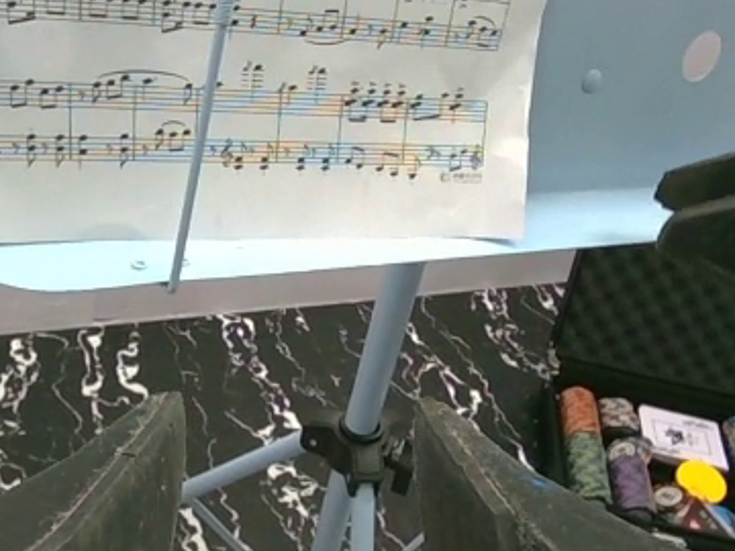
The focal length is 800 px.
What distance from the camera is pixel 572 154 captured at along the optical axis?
33.1 centimetres

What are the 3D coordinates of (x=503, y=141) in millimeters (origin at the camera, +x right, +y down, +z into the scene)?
(48, -48, 294)

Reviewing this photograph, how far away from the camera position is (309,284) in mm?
969

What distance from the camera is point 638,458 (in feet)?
2.70

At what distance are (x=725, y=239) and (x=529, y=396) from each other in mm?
720

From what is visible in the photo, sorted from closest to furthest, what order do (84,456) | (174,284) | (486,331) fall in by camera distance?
(84,456) → (174,284) → (486,331)

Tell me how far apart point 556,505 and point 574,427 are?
79.2cm

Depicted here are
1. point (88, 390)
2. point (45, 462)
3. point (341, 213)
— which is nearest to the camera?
point (341, 213)

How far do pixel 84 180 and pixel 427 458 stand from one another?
15.5 centimetres

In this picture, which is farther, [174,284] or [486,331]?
[486,331]

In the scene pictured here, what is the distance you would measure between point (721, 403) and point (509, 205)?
745 mm

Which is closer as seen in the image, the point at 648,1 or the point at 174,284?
the point at 174,284

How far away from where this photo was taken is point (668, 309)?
91.5 centimetres

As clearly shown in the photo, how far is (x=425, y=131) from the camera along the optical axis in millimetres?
282

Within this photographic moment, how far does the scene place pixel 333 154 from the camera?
0.27 m

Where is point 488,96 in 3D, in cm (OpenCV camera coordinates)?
(4.2, -6.2, 28.9)

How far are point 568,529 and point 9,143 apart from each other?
0.20 metres

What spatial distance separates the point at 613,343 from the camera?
36.43 inches

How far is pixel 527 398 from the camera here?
3.045 feet

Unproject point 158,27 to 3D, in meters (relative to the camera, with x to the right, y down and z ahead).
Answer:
(-0.061, -0.072, 0.233)

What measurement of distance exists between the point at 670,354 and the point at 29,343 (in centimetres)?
71.0

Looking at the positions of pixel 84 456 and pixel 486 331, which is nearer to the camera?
pixel 84 456

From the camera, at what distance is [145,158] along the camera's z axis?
24.6cm
